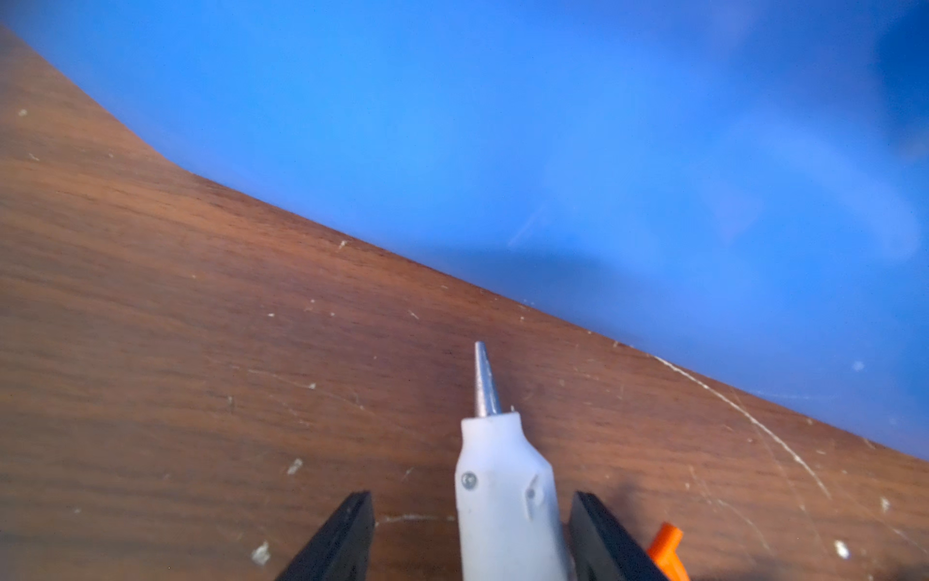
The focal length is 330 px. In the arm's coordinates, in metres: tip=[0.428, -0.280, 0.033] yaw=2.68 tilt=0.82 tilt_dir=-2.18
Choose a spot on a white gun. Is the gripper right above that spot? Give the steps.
White gun: at (501, 492)
Spot straight below the gripper: (465, 497)
Gap right in the image ≈ 0.006 m
Gap up in the image ≈ 0.003 m
Image right, in the arm's axes = (cos(yaw), sin(yaw)) = (cos(2.68), sin(2.68)) = (-0.895, 0.445)
Image up, in the arm's axes = (-sin(yaw), cos(yaw)) = (-0.445, -0.895)
Move = gap right · image right + gap up · image up = 0.006 · (-0.895, 0.445) + 0.003 · (-0.445, -0.895) = (-0.007, 0.000) m
Goal = tip + move = (0.428, -0.280) + (-0.007, 0.000) = (0.421, -0.280) m
Length of the move = √((-0.007)² + 0.000²) = 0.007 m
Lined up (within 0.02 m)? 0.007 < 0.02, so yes
